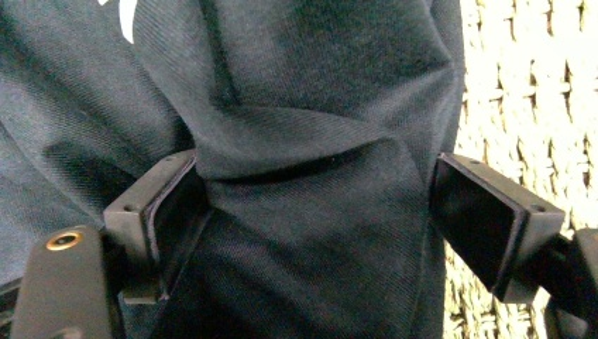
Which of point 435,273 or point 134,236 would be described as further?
point 435,273

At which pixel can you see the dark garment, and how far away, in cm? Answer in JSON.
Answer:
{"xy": [303, 212], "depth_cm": 8.5}

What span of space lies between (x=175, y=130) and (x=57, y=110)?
0.107 feet

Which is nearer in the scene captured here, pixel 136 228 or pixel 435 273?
pixel 136 228

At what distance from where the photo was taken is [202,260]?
3.46 inches

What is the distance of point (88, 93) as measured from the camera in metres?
0.088

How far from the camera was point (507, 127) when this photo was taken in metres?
0.098

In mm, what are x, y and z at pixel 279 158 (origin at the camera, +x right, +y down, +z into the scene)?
(-5, -3, 82)

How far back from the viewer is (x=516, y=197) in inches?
2.59

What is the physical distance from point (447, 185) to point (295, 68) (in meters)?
0.051

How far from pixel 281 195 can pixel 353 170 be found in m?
0.021

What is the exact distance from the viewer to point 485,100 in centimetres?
9.8

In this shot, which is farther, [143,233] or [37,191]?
[37,191]

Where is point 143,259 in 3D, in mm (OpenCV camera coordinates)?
(-33, 19, 65)

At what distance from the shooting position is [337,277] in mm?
85

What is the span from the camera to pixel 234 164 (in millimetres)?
83

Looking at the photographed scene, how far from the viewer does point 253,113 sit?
8.3 centimetres

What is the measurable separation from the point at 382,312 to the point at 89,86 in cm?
10.5
